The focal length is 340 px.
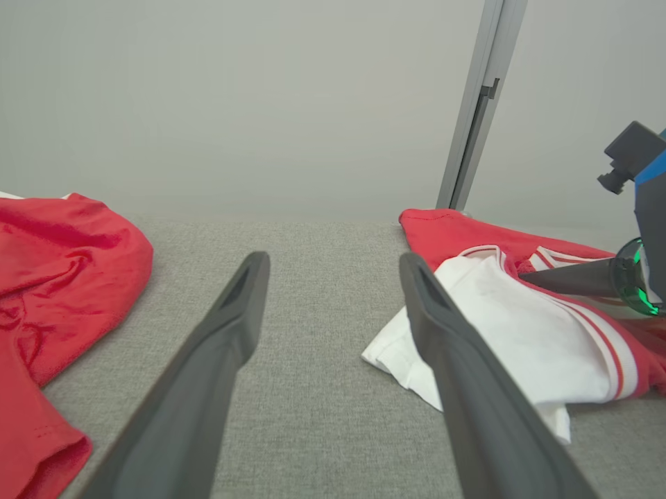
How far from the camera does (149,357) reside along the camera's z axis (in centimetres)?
22.0

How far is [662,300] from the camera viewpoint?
0.554ft

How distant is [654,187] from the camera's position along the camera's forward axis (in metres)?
0.171

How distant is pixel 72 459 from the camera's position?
16.5 centimetres

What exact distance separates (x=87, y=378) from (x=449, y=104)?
63.7cm

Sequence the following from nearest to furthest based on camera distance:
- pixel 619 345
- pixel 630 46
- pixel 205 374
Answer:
pixel 205 374 → pixel 619 345 → pixel 630 46

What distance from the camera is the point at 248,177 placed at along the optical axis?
2.249 ft

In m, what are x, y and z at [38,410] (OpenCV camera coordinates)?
(-0.149, 0.082, 0.171)

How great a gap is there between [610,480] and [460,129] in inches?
23.28

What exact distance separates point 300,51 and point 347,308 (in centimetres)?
48.7

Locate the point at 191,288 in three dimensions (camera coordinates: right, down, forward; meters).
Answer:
(-0.114, 0.032, 0.277)

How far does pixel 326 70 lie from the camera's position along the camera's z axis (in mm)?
575

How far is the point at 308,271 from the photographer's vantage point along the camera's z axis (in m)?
0.304

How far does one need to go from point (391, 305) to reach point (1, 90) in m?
0.808

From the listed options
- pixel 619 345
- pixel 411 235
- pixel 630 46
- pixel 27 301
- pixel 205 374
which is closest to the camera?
pixel 205 374

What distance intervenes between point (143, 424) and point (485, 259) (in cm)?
24.7

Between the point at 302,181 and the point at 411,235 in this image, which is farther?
the point at 302,181

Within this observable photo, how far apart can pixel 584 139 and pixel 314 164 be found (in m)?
0.535

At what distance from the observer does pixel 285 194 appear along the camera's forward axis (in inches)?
27.69

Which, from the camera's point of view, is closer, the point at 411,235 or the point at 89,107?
the point at 411,235

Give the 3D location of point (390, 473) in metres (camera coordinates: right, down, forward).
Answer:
(0.029, 0.112, 0.169)

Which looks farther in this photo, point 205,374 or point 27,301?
point 27,301

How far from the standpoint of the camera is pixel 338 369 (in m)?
0.217
